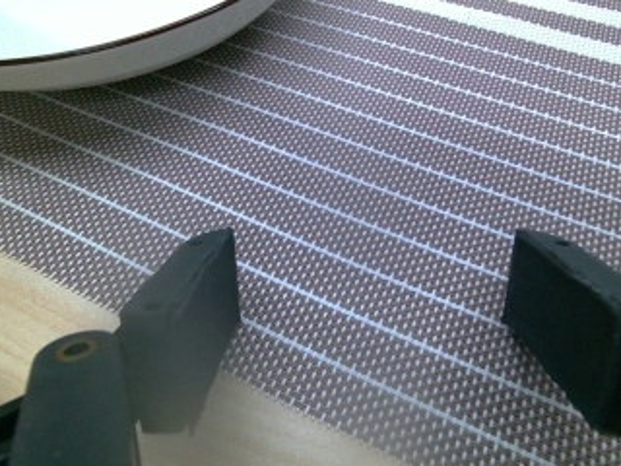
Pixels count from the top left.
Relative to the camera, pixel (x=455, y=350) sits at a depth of ten centimetres.
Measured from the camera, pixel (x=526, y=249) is eight centimetres away.
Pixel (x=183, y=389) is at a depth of seven centimetres.
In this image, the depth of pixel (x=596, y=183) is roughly twelve centimetres.
